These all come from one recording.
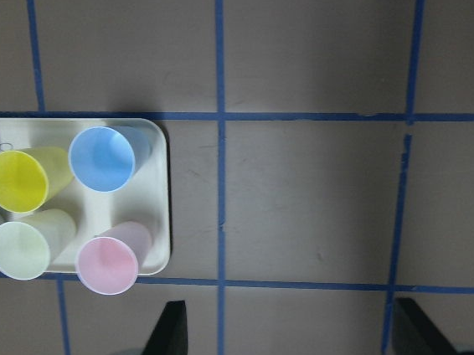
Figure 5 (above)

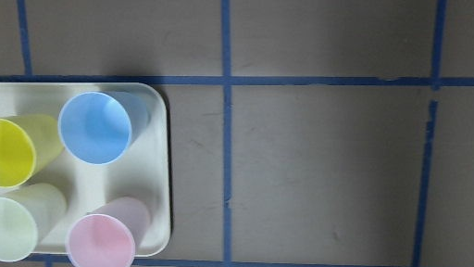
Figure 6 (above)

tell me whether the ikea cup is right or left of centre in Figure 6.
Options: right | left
left
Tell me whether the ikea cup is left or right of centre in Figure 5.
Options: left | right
left
